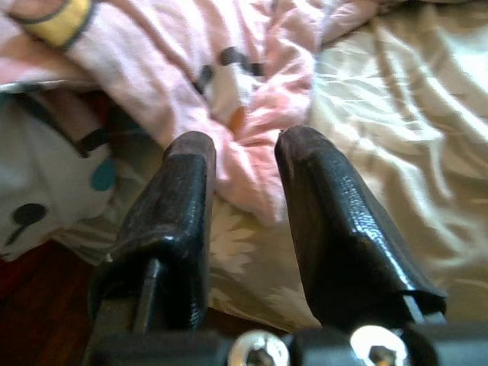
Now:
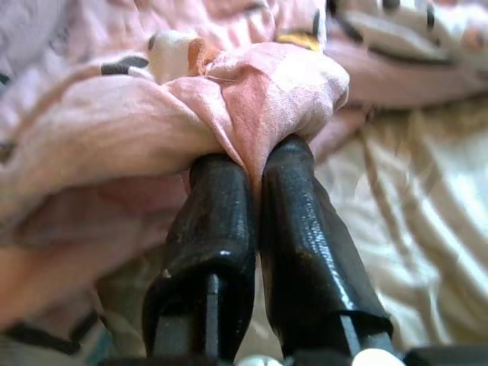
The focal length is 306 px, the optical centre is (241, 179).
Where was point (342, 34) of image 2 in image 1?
out of view
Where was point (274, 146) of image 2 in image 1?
moved
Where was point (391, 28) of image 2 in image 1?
out of view
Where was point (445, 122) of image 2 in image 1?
[458, 16]
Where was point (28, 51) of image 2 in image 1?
out of view
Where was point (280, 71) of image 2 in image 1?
out of view
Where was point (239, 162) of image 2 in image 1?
moved
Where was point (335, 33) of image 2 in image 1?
out of view
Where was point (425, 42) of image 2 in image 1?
out of view
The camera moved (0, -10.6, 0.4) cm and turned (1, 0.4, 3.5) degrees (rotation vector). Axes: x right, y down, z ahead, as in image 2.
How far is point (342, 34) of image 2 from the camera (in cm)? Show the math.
In image 1: out of view, so can't triangulate
Depth ≈ 26.5 cm
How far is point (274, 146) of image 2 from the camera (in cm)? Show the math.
In image 1: it moved, so can't triangulate
Depth ≈ 7.6 cm
